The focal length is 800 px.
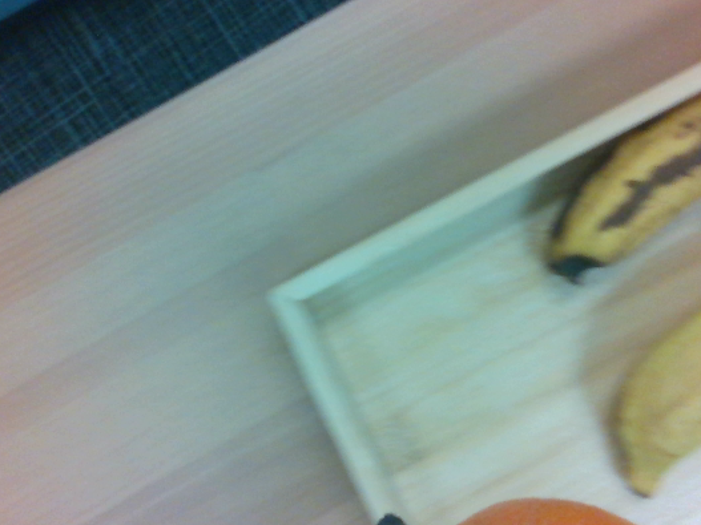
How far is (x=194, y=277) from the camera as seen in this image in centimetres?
36.3

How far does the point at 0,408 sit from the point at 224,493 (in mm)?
107

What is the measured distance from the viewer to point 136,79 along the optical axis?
0.490 m

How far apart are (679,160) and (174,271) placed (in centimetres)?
21.6

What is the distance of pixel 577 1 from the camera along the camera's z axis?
0.366m

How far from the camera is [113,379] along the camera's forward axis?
361mm

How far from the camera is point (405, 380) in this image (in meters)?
0.344

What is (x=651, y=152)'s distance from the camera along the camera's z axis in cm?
32.0

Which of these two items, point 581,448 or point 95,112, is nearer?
point 581,448

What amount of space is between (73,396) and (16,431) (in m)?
0.029

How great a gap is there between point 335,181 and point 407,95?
0.051 meters

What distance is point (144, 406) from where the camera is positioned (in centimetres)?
36.0

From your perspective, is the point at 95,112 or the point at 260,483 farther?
the point at 95,112

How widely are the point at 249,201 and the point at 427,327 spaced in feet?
0.322

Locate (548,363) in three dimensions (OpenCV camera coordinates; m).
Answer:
(0.083, 0.042, 0.343)

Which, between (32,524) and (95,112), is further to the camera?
(95,112)

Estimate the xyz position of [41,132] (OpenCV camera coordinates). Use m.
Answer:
(-0.188, -0.079, 0.487)

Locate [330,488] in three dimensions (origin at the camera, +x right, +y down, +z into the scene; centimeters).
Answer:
(-0.9, 9.9, 35.7)

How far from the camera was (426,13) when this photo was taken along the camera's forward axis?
36.6cm

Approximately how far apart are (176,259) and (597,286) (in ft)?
0.605

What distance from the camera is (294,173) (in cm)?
36.4
